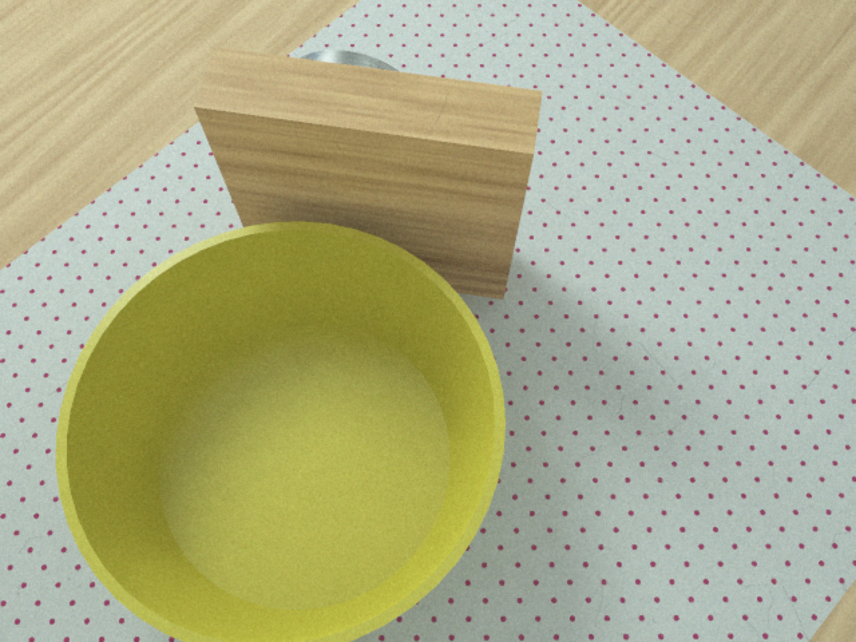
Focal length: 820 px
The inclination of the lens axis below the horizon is 67°.
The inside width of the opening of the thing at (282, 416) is 0.139 m.
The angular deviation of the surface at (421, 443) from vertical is 90°.
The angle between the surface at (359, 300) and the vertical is 16°.
